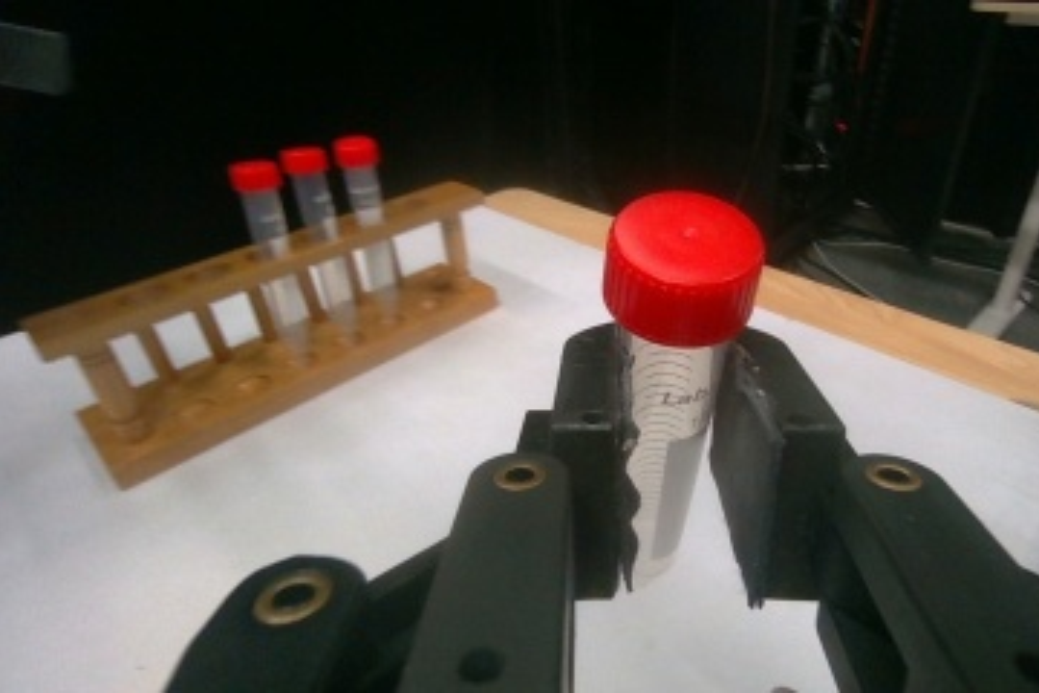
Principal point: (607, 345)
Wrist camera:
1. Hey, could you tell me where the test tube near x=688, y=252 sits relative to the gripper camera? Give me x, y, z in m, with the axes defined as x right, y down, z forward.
0.009, -0.010, 0.068
